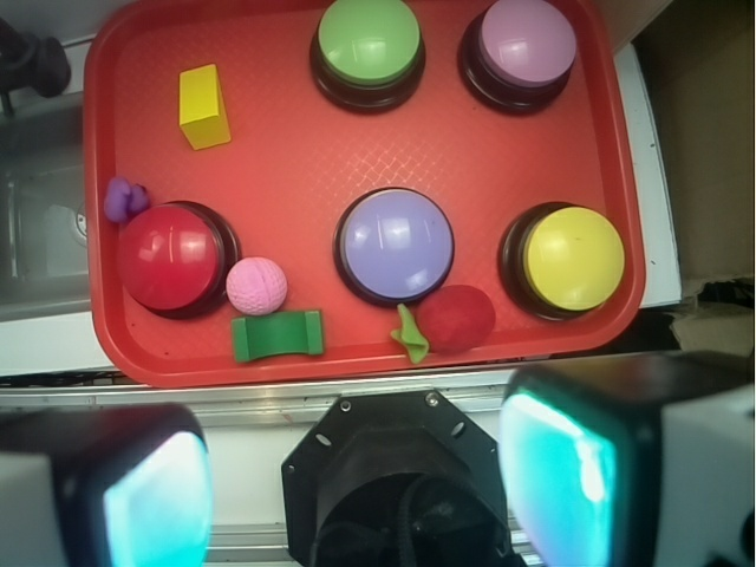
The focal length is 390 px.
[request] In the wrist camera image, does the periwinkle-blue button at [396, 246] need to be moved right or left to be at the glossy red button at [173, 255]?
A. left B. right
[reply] A
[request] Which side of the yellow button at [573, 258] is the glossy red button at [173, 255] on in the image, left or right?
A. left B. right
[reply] A
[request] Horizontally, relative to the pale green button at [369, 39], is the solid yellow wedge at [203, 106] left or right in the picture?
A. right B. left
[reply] B
